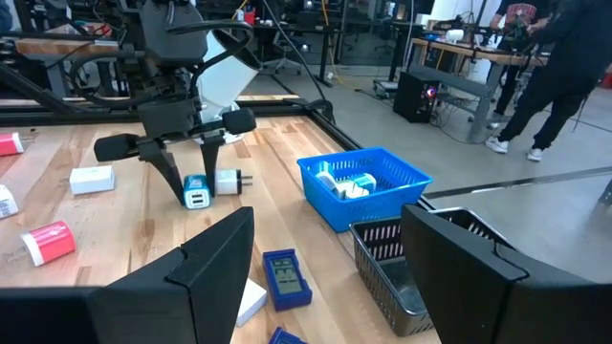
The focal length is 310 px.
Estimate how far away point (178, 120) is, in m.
0.334
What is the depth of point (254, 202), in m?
0.436
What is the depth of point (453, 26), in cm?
302.9
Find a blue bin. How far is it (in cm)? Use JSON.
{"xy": [356, 161], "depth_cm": 47.8}
